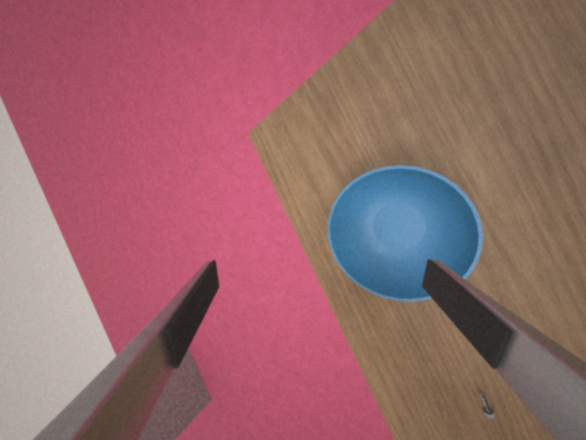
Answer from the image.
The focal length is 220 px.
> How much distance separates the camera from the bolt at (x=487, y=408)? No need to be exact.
28 centimetres
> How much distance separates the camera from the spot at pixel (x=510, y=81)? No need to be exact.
21 centimetres
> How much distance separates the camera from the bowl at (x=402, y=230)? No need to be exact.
29 centimetres
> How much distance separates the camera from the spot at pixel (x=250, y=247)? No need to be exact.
148 centimetres
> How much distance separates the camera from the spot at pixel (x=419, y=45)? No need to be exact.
24 centimetres
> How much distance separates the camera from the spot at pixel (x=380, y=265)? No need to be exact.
30 centimetres
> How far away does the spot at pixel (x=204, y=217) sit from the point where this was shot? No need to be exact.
165 centimetres
